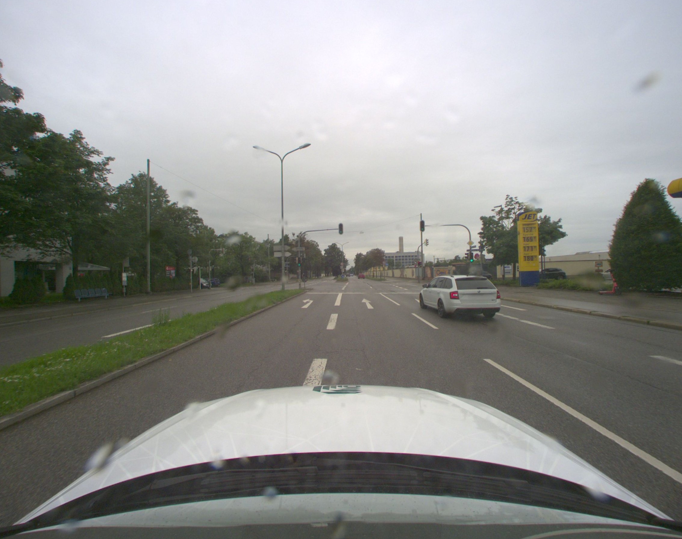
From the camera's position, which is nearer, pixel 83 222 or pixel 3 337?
pixel 3 337

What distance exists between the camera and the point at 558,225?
84.9ft

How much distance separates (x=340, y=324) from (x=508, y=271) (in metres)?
41.8

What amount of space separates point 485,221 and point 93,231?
31.4 meters

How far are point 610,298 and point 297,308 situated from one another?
1400 cm

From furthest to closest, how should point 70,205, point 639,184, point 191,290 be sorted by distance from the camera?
point 191,290 → point 70,205 → point 639,184

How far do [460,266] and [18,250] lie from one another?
48163 millimetres

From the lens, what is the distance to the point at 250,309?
36.2ft

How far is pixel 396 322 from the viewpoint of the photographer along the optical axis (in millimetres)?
9053

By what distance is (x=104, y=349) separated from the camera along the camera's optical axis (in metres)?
5.30

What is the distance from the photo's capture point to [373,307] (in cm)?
1329

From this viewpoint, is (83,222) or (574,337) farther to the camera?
(83,222)

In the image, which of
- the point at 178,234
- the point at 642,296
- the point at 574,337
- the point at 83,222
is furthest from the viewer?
the point at 178,234

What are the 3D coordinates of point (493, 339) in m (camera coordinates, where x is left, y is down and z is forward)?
(-3.47, 1.58, 6.75)

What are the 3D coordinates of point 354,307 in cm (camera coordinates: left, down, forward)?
(-55, 168, 1308)

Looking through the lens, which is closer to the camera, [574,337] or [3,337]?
[574,337]

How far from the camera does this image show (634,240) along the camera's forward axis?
47.3 feet

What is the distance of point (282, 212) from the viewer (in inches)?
811

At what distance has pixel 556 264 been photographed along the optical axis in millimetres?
42846

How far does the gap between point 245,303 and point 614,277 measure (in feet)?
57.2

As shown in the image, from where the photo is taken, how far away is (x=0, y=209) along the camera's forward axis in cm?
1465

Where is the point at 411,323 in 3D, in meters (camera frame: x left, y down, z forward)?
(-2.15, 1.63, 8.97)

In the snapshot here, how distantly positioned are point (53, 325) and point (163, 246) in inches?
744
